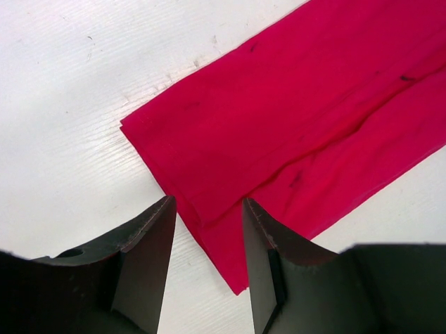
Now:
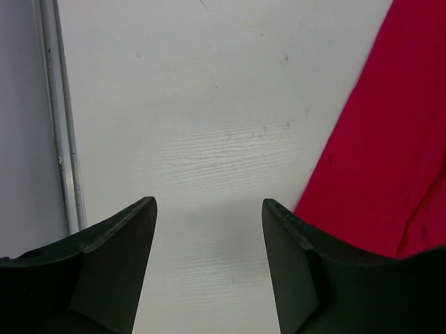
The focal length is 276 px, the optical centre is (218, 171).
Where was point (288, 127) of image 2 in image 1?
[197, 67]
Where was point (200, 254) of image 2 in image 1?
hidden
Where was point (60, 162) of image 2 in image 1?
out of view
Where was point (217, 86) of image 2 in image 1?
[89, 37]
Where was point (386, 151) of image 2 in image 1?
[317, 65]
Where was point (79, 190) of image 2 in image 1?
out of view
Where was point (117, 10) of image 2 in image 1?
out of view
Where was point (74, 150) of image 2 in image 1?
out of view
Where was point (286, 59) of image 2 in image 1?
out of view
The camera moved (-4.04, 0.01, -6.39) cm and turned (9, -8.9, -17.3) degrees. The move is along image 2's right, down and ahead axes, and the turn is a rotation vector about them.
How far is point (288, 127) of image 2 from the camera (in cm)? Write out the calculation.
Match in image 1: (197, 67)
Lens distortion: small
Without the rotation = (197, 67) rotated by (-9, 8.9, 17.3) degrees = (264, 118)
Parallax in x = 264 − 288 = -24 px
Pixels from centre = 264 − 218 = 46 px
Depth = (focal length × move right − pixels from centre × move ahead) ÷ parallax = (276 × (-4.04) − 46 × (-6.39)) ÷ (-24) = (-1115.04 − (-293.94)) ÷ (-24) = -821.1 ÷ (-24) = 34.2 cm
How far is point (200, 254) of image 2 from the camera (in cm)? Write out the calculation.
Match in image 1: hidden, so can't triangulate
Depth ≈ 34.5 cm
